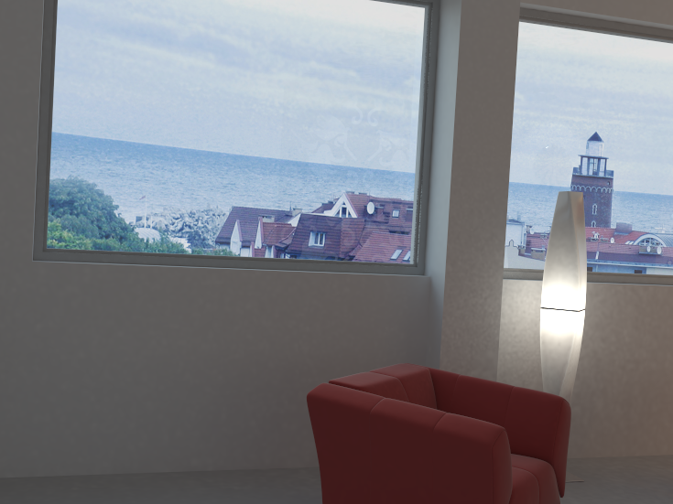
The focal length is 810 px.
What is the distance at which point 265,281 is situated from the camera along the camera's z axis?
15.9ft

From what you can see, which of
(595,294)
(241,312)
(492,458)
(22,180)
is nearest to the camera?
(492,458)

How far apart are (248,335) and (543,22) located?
113 inches

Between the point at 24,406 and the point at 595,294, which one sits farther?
the point at 595,294

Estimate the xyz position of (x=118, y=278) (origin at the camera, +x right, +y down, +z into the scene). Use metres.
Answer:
(-1.23, 0.15, 4.56)

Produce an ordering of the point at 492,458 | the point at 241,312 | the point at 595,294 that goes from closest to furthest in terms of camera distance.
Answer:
the point at 492,458 → the point at 241,312 → the point at 595,294

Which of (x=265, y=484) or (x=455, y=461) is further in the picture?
(x=265, y=484)

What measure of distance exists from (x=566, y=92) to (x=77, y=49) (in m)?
3.20

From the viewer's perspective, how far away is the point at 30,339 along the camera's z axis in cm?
443

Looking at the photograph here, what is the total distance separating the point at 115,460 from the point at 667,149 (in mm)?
4286

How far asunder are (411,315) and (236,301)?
3.71 feet

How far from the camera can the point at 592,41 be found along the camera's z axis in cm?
564

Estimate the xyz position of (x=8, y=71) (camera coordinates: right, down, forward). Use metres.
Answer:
(-1.77, -0.97, 4.33)

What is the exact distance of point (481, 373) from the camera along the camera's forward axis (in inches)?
201

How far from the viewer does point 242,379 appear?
190 inches

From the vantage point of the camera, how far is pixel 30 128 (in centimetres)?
438

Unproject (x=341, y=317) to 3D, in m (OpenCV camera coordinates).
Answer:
(0.03, 0.41, 5.00)

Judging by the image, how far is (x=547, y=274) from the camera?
505cm

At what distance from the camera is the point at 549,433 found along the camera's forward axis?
408 cm

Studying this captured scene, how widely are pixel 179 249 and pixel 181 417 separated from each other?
38.9 inches

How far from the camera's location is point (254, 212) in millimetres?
4930

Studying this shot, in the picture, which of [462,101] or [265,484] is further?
[462,101]

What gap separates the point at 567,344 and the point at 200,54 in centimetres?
282
